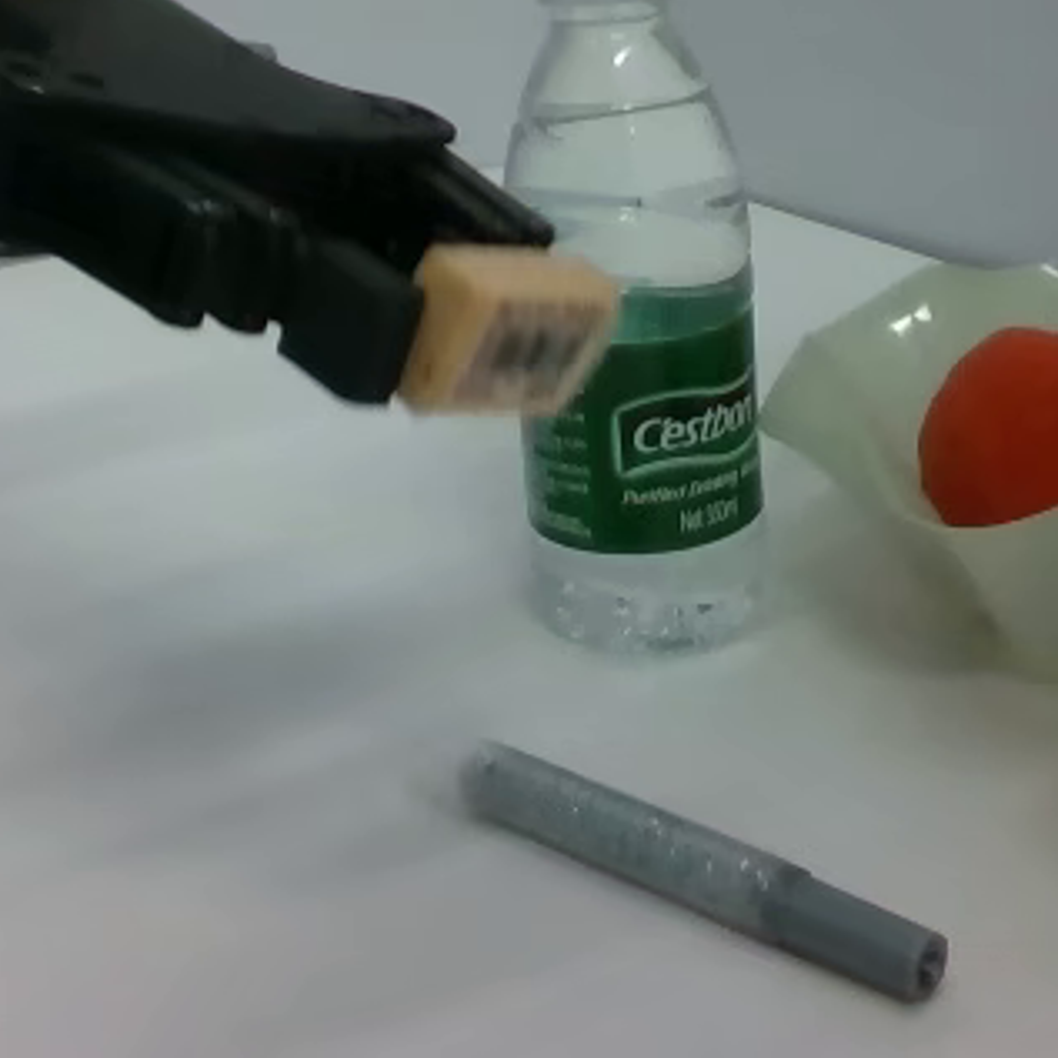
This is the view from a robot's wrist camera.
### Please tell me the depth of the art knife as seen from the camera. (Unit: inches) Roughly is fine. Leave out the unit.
15

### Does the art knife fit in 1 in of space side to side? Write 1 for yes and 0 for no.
1

